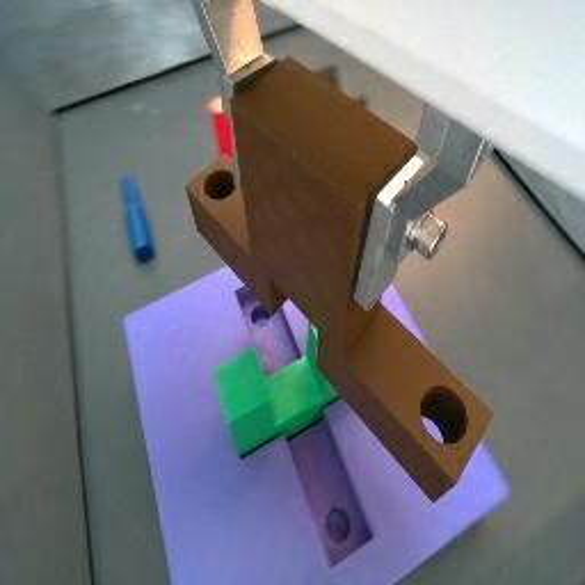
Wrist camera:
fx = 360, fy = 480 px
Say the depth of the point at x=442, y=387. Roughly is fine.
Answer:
17 centimeters, roughly.
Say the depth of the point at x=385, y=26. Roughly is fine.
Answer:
7 centimeters, roughly.
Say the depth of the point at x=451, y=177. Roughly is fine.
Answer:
10 centimeters, roughly.
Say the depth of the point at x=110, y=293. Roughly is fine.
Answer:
40 centimeters, roughly.
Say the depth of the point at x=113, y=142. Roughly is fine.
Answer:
50 centimeters, roughly.
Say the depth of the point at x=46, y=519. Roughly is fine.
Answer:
27 centimeters, roughly.
